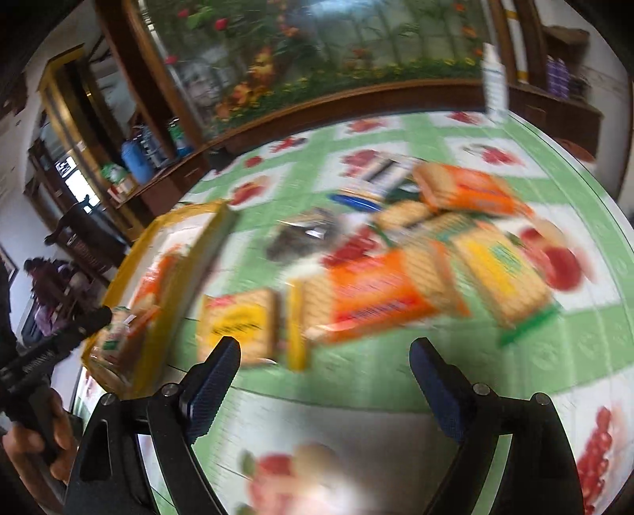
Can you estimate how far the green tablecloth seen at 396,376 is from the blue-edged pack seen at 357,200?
18.1 cm
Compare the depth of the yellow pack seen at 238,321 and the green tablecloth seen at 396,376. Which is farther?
the yellow pack
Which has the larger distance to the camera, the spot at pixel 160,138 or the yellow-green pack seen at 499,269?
the spot at pixel 160,138
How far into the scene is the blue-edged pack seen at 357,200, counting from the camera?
25.2 cm
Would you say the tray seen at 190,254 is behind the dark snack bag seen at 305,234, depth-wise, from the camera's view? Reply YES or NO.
YES
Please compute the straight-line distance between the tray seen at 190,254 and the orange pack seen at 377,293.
21.3 cm
